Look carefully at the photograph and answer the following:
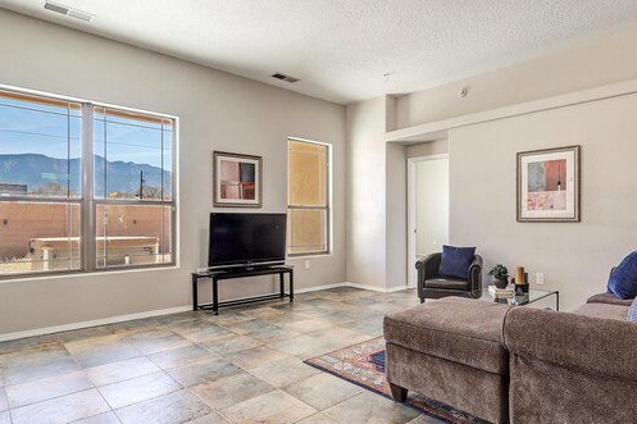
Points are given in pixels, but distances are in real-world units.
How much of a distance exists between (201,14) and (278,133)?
220 centimetres

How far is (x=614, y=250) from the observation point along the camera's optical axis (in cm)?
389

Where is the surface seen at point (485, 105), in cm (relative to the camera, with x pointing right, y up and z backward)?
(218, 138, -514)

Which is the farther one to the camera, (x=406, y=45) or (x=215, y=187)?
(x=215, y=187)

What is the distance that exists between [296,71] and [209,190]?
74.5 inches

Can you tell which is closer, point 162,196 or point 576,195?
point 576,195

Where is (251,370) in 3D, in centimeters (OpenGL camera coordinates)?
(-48, -118, -302)

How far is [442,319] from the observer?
2.17m

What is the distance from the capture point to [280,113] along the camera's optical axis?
5.97m

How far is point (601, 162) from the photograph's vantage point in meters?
4.02

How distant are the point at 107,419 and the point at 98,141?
3.18 m

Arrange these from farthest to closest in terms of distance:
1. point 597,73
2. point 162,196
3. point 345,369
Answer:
point 162,196
point 597,73
point 345,369

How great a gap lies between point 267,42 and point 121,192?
91.7 inches

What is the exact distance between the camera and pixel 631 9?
3475mm

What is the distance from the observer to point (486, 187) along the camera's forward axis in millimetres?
5016

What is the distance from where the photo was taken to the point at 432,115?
5.77 meters

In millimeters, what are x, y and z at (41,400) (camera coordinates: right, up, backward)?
(-1718, -1180, -2665)

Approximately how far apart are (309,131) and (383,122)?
1.15 m

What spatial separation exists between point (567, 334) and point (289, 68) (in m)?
4.55

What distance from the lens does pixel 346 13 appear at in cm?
378

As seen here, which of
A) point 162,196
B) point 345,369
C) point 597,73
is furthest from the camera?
point 162,196

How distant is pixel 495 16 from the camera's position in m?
3.69

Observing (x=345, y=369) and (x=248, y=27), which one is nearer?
(x=345, y=369)
